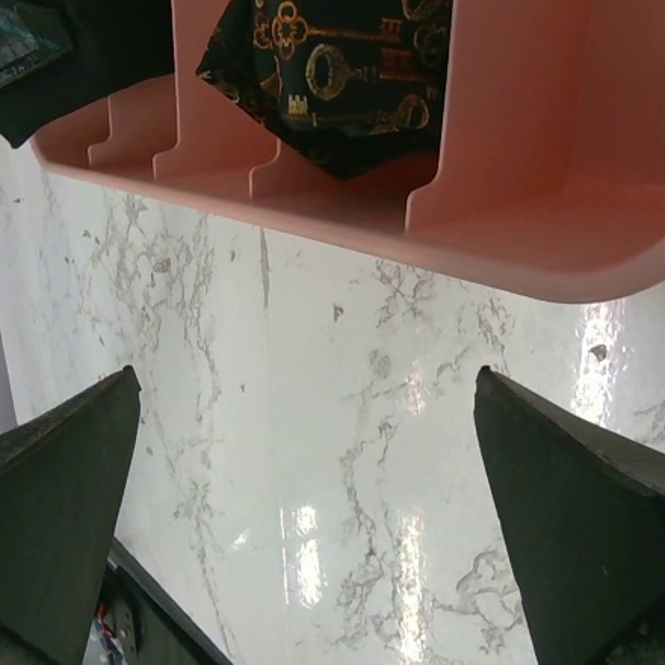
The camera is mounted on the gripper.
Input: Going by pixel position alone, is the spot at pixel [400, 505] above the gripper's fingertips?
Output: No.
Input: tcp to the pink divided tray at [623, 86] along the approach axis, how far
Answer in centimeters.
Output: It's 7.1 centimeters.
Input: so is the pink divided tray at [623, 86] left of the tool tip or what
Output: no
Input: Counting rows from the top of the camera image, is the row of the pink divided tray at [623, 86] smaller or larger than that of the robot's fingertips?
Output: The row number is smaller for the pink divided tray at [623, 86].
